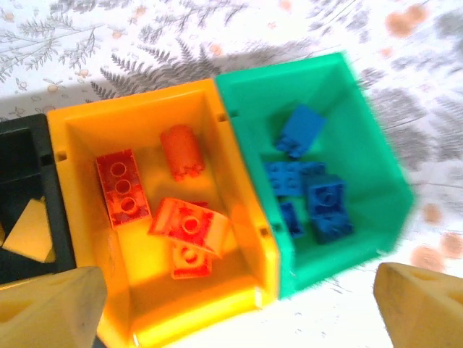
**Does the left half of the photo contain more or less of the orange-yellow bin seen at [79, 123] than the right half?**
More.

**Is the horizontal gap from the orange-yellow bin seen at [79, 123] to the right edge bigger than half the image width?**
Yes.

